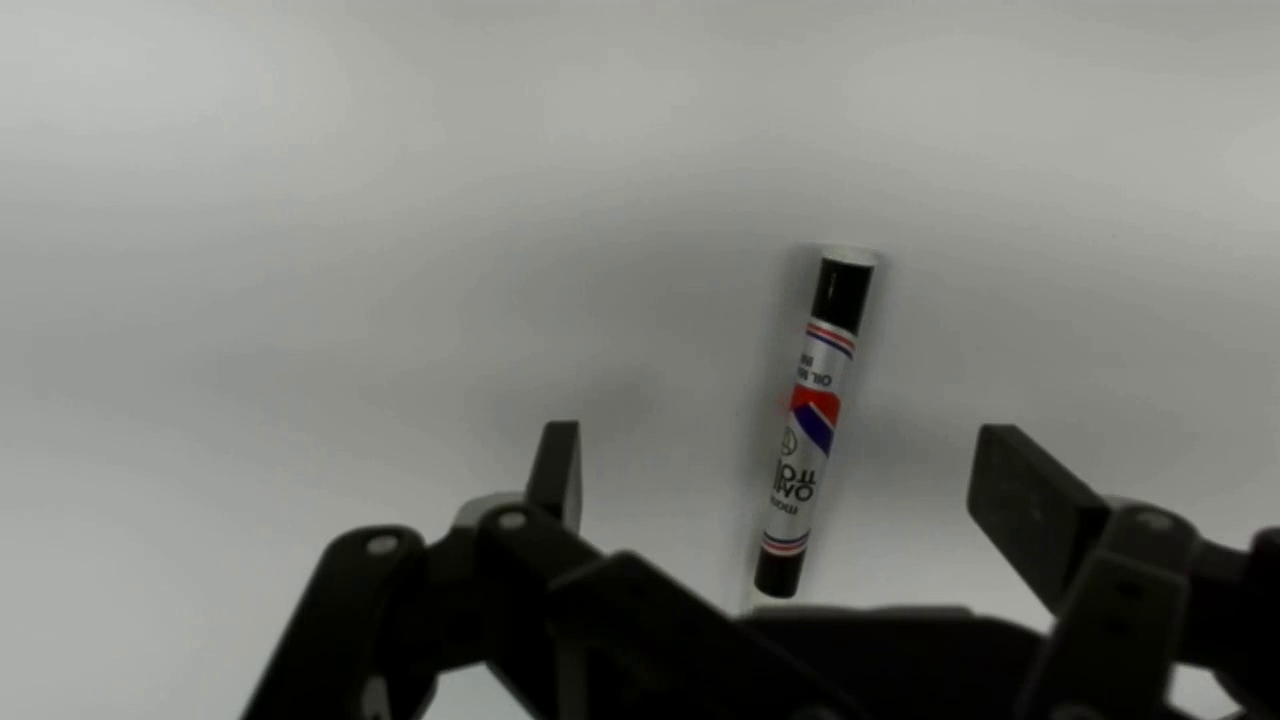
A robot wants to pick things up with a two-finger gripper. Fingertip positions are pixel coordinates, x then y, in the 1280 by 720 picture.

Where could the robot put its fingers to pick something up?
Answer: [[750, 417], [861, 436]]

